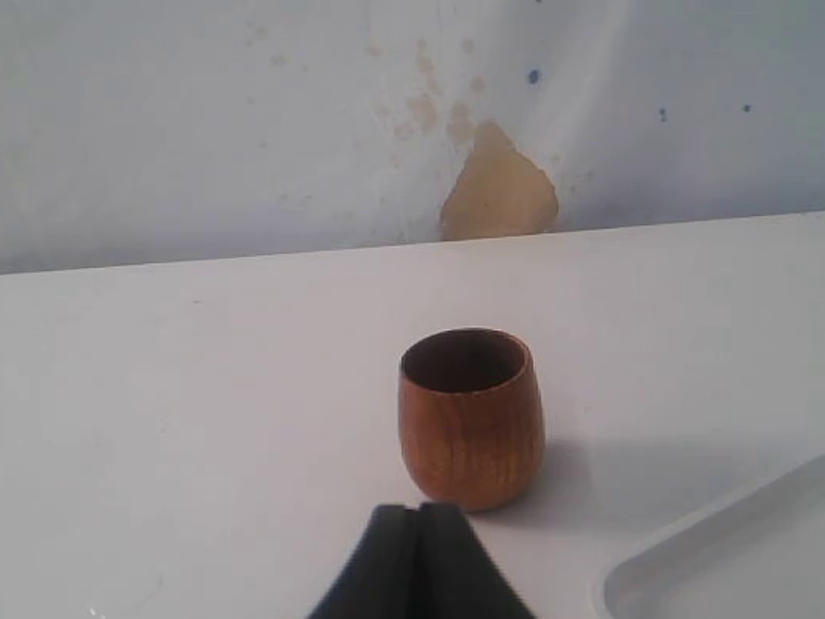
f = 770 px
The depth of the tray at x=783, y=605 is 322 mm.
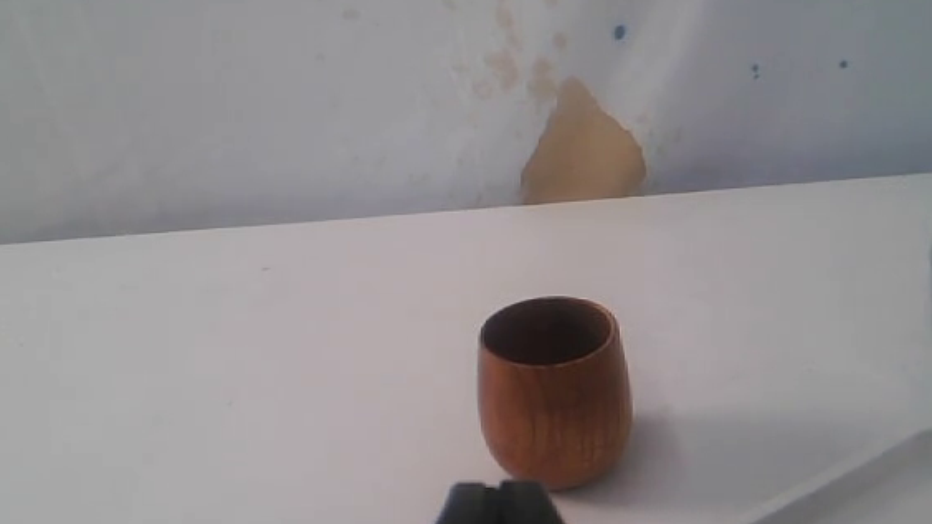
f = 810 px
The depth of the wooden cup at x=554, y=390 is 359 mm.
